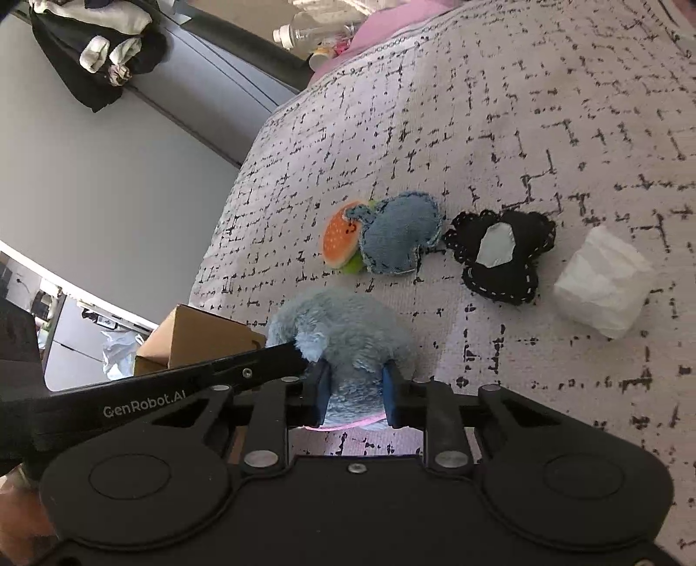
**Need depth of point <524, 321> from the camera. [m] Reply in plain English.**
The camera is separated from point <524, 321> by 0.156 m.

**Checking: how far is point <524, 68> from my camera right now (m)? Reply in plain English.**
Looking through the camera, point <524, 68> is about 0.220 m away.

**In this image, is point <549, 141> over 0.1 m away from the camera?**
yes

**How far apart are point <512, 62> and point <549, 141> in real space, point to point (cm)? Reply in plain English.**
Point <512, 62> and point <549, 141> sit about 13.0 cm from each other.

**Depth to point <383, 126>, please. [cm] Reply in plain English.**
The z-distance from the camera to point <383, 126> is 33.5 cm.

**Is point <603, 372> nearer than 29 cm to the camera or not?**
yes

